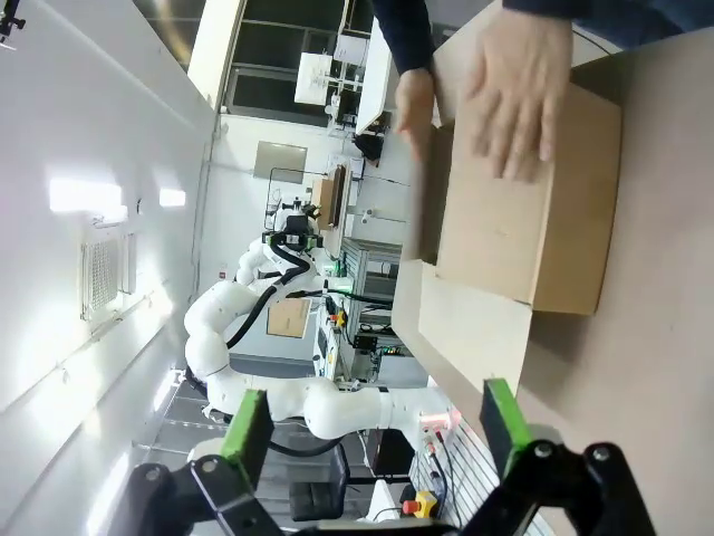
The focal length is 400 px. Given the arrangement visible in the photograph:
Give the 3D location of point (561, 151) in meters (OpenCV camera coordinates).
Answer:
(0.208, -0.129, 0.364)

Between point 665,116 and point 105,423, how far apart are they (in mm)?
3581

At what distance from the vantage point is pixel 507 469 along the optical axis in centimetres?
10.0

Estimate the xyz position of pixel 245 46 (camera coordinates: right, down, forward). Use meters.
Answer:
(-1.503, -3.102, 4.670)

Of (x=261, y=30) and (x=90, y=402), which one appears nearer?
(x=90, y=402)

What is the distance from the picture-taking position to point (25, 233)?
1695 mm

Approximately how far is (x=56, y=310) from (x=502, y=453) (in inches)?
107.76

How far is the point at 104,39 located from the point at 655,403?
10.843ft

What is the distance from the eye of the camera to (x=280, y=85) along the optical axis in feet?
16.135

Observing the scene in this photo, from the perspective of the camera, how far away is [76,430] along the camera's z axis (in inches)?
87.21

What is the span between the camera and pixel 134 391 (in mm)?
3276

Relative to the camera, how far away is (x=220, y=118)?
4896mm

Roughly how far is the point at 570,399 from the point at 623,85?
0.387m

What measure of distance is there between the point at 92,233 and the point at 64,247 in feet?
1.174

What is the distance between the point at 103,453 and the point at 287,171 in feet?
13.131

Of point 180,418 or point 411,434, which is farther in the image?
point 180,418

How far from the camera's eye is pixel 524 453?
0.096 meters

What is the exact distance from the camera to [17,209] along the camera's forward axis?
1.603 m

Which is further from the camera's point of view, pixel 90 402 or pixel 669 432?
pixel 90 402

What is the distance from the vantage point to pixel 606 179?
0.382 metres

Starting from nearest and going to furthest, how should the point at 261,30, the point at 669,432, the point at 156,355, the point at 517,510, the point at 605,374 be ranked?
the point at 517,510
the point at 669,432
the point at 605,374
the point at 156,355
the point at 261,30

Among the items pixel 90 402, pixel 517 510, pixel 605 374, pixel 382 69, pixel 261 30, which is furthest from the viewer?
pixel 261 30

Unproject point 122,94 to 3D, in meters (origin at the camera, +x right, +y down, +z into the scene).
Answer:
(-1.868, -1.453, 2.591)
